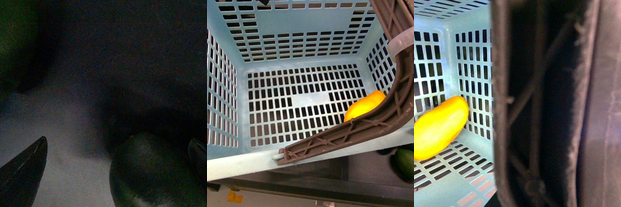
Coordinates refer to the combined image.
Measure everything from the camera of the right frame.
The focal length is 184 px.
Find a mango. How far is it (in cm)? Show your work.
Pixel: (436, 129)
Edge pixels: (424, 114), (449, 144)
Size in pixels = sqrt((449 - 424)^2 + (144 - 114)^2) = 39 px
Actual size ≈ 6.1 cm
Distance = focal length * actual size / size in pixels = 184 * 6.1 / 39 = 28.8 cm
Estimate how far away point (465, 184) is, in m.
0.246
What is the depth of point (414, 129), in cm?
26.9
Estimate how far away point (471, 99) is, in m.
0.313
